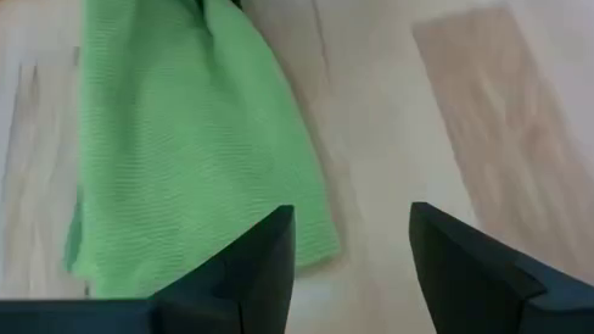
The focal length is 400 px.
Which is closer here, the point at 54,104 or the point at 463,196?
the point at 463,196

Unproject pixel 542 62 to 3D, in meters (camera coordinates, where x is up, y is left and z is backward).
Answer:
(0.045, -0.106, -0.162)

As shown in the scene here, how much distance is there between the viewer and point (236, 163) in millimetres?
169

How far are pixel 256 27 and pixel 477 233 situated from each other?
161 mm

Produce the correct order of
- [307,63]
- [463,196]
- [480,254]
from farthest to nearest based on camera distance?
[307,63] → [463,196] → [480,254]

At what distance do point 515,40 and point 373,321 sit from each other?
13.4 cm

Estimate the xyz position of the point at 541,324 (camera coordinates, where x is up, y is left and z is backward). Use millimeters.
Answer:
(-22, -33, -53)

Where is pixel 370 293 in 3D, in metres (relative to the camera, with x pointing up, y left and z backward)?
(-0.047, -0.028, -0.147)

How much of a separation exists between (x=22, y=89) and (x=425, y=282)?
0.24 metres

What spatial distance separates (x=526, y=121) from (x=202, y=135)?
0.446ft

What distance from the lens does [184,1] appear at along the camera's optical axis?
198 millimetres

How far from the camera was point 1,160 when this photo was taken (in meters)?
0.21

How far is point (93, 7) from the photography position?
175mm

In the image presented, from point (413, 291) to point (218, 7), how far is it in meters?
0.15

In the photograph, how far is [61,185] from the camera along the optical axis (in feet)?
0.65

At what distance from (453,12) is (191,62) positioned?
126mm

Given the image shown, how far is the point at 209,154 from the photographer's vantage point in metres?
0.17

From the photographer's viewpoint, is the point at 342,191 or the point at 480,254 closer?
the point at 480,254

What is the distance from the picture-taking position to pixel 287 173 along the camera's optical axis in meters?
0.17

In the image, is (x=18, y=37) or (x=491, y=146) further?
(x=18, y=37)

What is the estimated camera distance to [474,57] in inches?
6.71

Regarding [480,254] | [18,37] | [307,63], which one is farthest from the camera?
[18,37]

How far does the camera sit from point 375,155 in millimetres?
165
